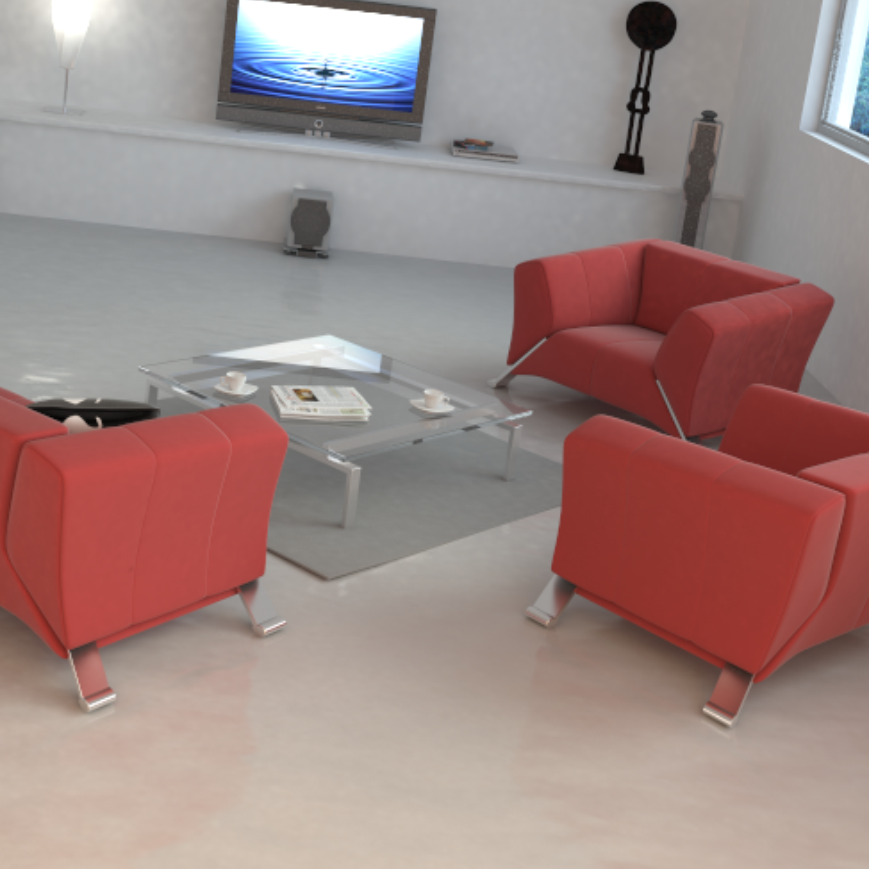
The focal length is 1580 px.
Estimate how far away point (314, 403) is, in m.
6.10
